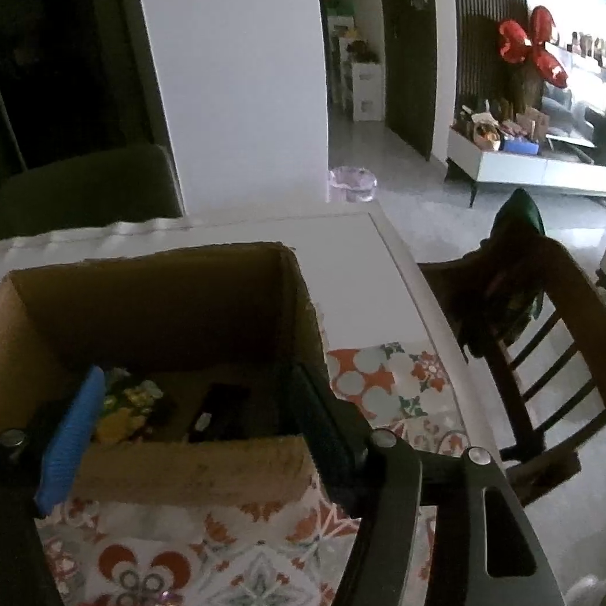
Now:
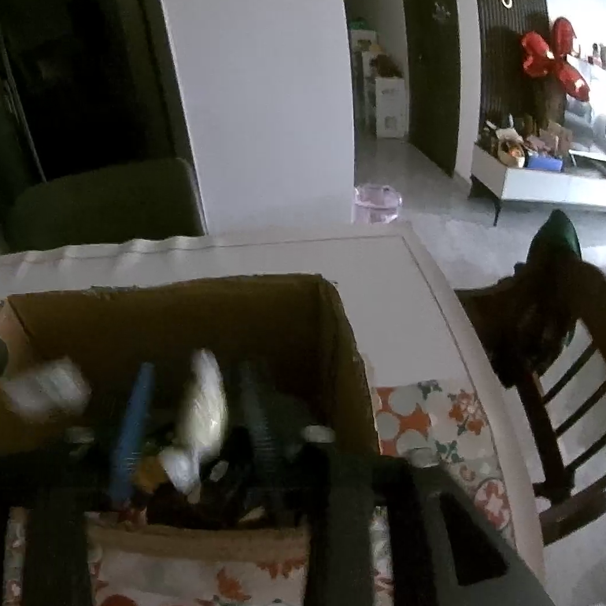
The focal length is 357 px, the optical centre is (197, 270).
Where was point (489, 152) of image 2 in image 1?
[465, 135]
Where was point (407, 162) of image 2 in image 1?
[384, 145]
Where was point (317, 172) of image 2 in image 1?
[291, 155]
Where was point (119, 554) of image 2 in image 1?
[116, 505]
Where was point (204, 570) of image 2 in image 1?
[193, 516]
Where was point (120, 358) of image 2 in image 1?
[109, 324]
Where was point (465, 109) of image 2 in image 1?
[441, 94]
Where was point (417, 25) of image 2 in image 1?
[394, 11]
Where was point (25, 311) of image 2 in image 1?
[23, 284]
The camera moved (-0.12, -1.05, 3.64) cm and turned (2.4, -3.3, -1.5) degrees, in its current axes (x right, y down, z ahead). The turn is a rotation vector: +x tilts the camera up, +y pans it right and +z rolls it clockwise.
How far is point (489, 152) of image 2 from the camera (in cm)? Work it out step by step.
Same point in image 1: (465, 135)
Lens distortion: too large to triangulate
Estimated depth ≈ 146.2 cm
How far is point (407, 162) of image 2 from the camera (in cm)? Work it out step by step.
Same point in image 1: (384, 145)
Lens distortion: too large to triangulate
Estimated depth ≈ 238.0 cm
